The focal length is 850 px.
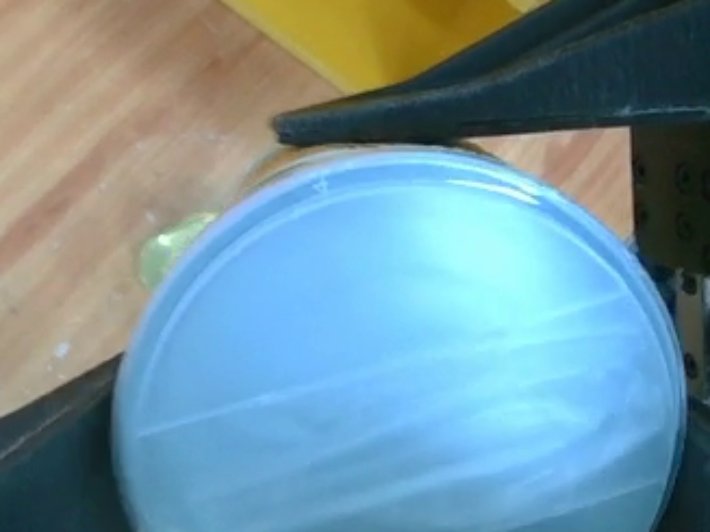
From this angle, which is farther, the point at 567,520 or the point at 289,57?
the point at 289,57

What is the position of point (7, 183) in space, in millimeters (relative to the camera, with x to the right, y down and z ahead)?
(-179, -43, 444)

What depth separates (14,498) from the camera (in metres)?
0.093

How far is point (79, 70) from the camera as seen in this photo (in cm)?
45.8

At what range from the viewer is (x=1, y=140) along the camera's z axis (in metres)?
0.444

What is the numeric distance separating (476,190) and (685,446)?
4.6cm

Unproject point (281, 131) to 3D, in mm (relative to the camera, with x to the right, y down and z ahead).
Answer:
(-13, -24, 150)

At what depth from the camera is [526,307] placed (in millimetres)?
103

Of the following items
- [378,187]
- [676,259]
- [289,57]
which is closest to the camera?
[378,187]

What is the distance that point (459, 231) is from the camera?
101mm

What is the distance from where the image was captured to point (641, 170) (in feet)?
0.601

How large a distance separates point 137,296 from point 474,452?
377 mm

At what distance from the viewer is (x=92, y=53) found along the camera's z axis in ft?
1.513

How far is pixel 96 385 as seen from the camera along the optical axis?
122 millimetres

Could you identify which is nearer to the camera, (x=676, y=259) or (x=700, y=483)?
(x=700, y=483)

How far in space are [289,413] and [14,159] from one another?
0.388 meters

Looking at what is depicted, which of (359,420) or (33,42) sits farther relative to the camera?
(33,42)

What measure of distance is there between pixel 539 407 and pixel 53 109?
1.330 ft

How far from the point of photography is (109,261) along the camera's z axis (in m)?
0.456

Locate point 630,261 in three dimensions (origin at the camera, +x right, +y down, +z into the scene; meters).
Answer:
(0.035, -0.001, 0.107)

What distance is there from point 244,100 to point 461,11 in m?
0.142

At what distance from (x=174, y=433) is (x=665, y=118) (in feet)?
0.264

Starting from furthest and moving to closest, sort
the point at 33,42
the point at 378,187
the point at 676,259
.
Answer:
the point at 33,42, the point at 676,259, the point at 378,187
